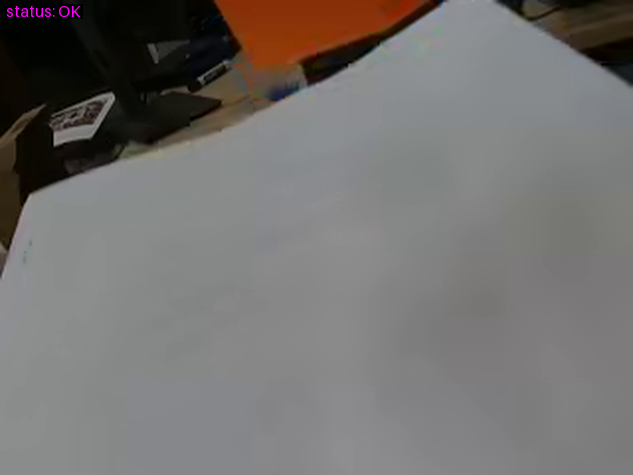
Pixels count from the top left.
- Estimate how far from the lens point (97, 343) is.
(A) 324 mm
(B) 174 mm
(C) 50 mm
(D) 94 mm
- (B)
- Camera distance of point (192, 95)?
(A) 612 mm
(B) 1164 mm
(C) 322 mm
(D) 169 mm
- (B)
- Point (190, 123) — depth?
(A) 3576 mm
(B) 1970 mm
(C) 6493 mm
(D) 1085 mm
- (D)
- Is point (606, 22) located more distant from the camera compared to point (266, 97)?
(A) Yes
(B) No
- (B)
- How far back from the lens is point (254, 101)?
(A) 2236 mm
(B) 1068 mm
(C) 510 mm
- (B)
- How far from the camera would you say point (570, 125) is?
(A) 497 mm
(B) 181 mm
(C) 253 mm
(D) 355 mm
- (B)
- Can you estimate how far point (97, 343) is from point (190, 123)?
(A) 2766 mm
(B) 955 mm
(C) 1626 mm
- (B)
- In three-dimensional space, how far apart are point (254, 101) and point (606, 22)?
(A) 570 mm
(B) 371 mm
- (A)
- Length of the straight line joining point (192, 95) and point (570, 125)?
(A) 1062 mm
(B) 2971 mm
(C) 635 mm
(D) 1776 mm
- (A)
